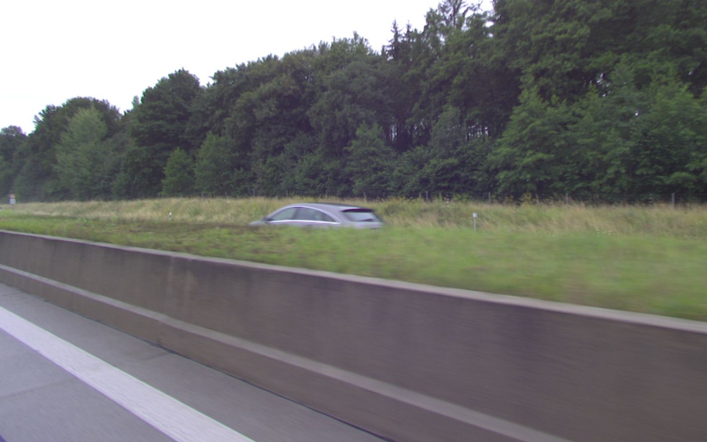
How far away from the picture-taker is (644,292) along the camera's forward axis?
8.30ft

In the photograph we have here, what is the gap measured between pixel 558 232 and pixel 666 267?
1.65 metres

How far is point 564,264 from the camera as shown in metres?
3.83

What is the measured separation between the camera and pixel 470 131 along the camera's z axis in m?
47.7

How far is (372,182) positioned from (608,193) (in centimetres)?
2179

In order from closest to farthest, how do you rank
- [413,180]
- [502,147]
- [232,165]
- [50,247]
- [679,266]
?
[679,266]
[50,247]
[502,147]
[413,180]
[232,165]

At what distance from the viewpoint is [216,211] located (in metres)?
48.7

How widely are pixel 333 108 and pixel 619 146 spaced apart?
33088mm

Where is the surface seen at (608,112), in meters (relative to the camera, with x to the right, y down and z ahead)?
(17.38, -7.20, 32.41)

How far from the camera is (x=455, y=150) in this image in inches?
1743

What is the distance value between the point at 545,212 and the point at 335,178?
30376 mm

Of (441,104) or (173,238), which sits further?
(441,104)

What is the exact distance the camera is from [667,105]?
2883 centimetres

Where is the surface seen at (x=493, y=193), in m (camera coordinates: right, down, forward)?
(11.14, -2.14, 38.40)

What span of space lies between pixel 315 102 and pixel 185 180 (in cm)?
2836

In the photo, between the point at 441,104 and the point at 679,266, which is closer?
the point at 679,266

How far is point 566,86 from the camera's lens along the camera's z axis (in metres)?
37.1

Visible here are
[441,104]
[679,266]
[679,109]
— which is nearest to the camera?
[679,266]

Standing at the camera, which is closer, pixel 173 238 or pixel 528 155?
pixel 173 238

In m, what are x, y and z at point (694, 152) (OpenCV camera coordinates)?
(22.50, -4.37, 31.23)

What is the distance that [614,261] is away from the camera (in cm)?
373

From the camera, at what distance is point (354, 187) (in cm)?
5149

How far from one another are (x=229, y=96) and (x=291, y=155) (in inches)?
854
